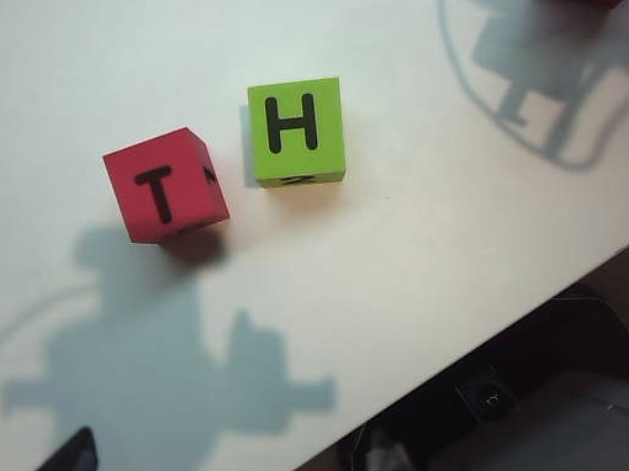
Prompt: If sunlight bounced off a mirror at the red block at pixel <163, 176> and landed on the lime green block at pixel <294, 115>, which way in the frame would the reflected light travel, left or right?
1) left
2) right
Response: 2)

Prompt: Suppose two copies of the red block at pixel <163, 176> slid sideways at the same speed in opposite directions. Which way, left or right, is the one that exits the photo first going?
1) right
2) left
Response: 2)

